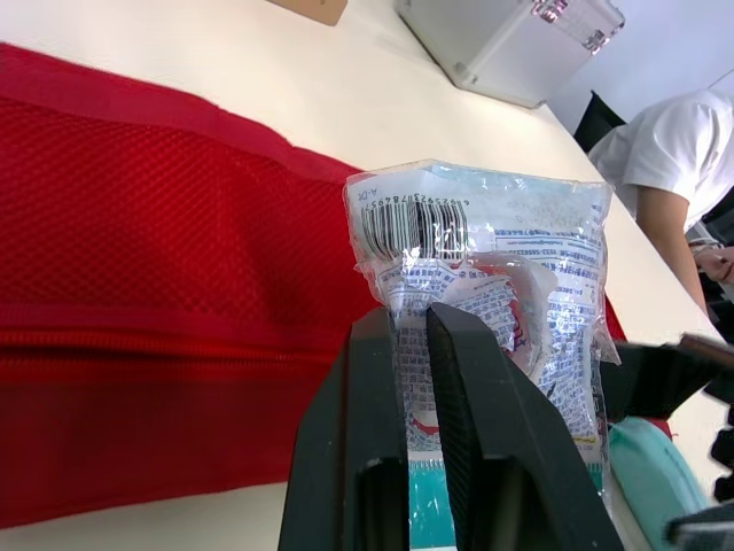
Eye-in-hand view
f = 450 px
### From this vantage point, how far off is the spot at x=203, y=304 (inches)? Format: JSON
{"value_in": 6.1}

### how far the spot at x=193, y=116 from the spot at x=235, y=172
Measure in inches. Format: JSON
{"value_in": 1.4}

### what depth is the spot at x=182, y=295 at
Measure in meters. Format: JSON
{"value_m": 0.151}

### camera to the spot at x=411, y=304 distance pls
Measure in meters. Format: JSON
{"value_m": 0.105}

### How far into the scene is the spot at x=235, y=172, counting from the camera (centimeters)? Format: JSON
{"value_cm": 19.5}

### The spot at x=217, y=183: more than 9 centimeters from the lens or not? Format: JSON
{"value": true}

